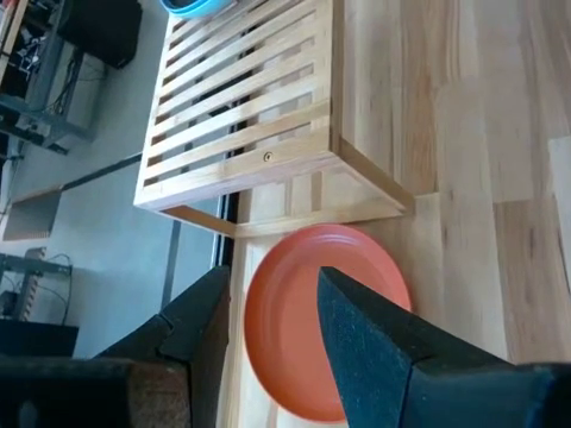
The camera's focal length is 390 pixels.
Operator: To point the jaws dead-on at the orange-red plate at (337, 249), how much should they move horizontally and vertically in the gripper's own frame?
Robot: Go 9.2 centimetres right and 12.2 centimetres down.
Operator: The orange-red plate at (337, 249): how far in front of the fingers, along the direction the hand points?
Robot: Close to 29.0 centimetres.
